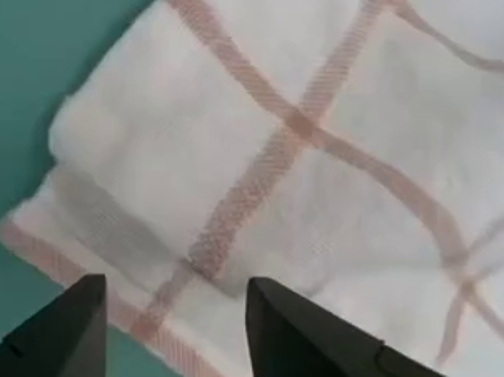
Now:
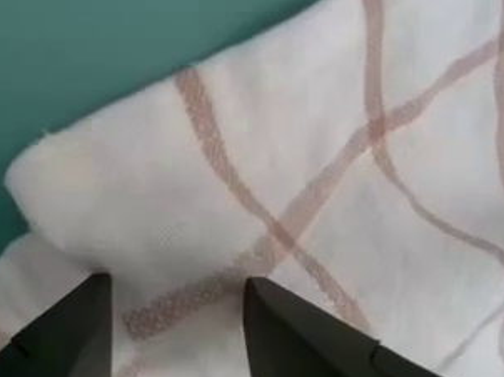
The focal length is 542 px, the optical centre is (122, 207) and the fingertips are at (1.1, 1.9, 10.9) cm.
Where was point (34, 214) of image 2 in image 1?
[65, 155]
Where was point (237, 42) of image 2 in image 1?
out of view
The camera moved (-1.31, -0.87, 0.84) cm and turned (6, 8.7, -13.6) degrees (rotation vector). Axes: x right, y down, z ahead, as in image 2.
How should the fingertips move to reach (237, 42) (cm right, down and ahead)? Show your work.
Match in image 1: out of view, so can't triangulate
Depth by eye ≈ 11.8 cm
Right of the camera = (x − centre x) × depth ÷ focal length = (237 − 122) × 11.8 ÷ 542 = 2.5 cm
Down from the camera = (y − centre y) × depth ÷ focal length = (42 − 207) × 11.8 ÷ 542 = -3.6 cm
Offset = (right, down, depth) − fingertips = (2.5, -3.6, 11.8) − (1.1, 1.9, 10.9) = (1.4, -5.5, 0.9) cm
If I closed now, would that point be between the fingertips? no
